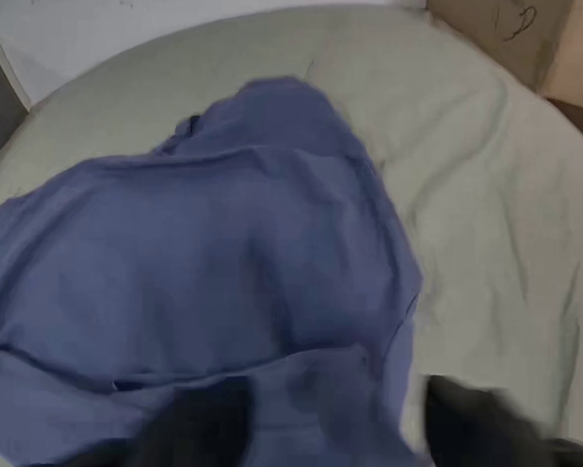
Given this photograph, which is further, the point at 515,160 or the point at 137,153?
the point at 137,153

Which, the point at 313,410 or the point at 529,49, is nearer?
the point at 313,410

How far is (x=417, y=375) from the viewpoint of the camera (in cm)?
14.2

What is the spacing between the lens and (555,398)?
0.11 metres

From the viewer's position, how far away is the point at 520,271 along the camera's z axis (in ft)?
0.54

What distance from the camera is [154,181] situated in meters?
0.25

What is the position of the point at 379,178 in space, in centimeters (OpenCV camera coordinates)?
(6.7, -4.4, 21.1)

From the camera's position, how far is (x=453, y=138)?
255 millimetres

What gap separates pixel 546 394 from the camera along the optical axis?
0.370 ft

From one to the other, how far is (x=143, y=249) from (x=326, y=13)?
71.1cm

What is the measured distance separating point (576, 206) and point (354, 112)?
262 millimetres

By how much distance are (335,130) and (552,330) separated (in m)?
0.24

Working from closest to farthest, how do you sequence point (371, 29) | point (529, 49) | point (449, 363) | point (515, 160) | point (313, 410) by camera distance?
1. point (449, 363)
2. point (313, 410)
3. point (515, 160)
4. point (529, 49)
5. point (371, 29)

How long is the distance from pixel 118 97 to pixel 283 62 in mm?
327

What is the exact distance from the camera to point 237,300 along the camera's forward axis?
0.18m

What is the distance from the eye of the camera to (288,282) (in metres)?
0.18

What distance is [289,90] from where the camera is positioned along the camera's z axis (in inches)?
11.07

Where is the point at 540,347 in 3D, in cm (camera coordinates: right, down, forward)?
(16.8, 7.5, 13.1)

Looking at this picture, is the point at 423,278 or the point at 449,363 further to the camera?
the point at 423,278

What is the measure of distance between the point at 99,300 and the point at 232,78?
34.9 centimetres

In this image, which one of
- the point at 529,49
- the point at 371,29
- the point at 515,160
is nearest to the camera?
the point at 515,160

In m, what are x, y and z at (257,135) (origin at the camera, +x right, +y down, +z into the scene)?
(-0.032, -0.089, 0.251)

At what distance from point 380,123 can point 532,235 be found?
18.6 centimetres
